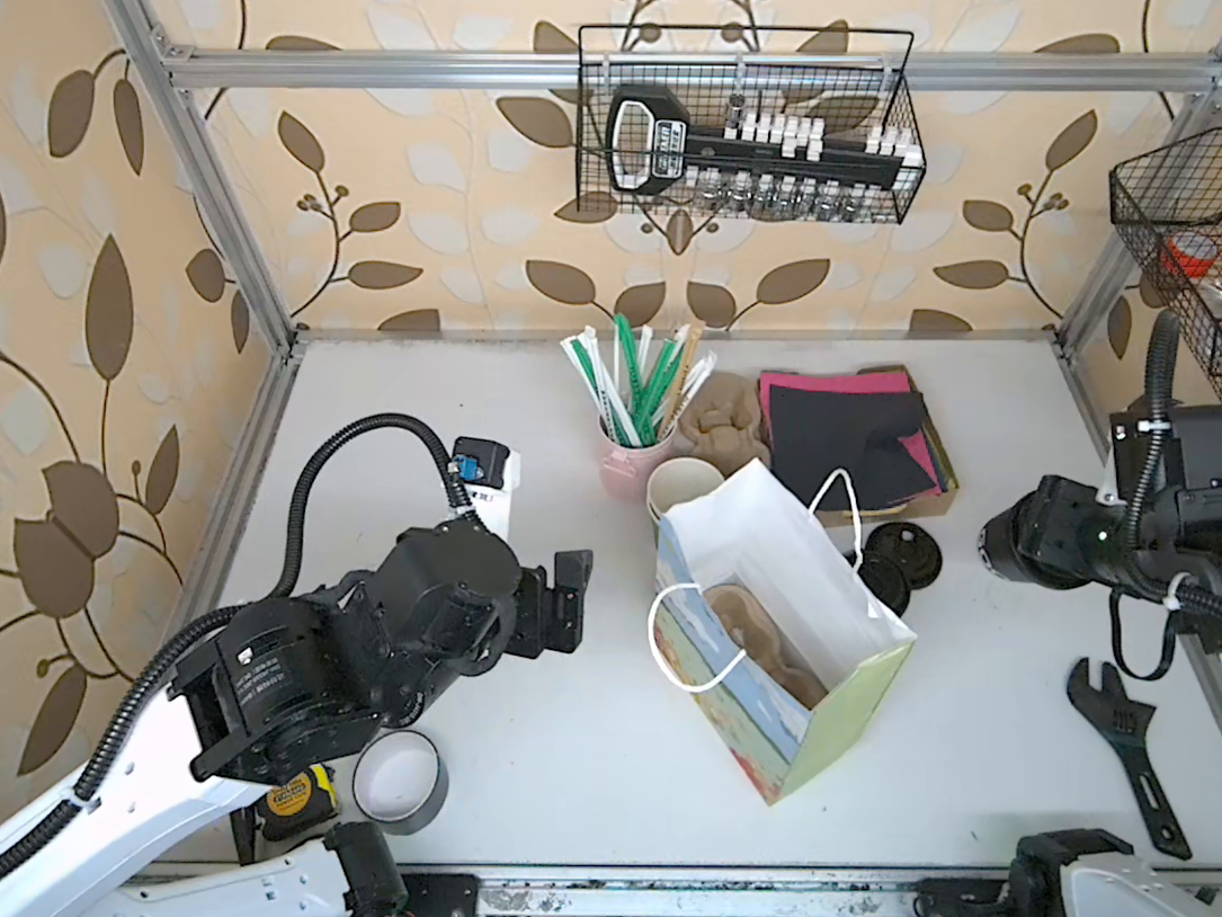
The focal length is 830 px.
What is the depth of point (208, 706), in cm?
42.1
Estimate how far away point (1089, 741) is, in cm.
86.1
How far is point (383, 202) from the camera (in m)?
1.094
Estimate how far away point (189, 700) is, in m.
0.421
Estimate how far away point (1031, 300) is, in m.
1.211
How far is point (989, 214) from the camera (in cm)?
109.8
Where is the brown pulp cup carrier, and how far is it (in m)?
(752, 626), 0.905 m
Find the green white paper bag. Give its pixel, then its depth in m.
(787, 643), 0.876 m
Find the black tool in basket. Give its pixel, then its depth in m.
(650, 143), 0.857 m
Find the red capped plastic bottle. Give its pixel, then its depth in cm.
(1188, 252), 88.9 cm
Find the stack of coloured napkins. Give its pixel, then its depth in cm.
(838, 441), 101.9 cm
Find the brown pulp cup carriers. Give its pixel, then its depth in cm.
(724, 429), 104.8 cm
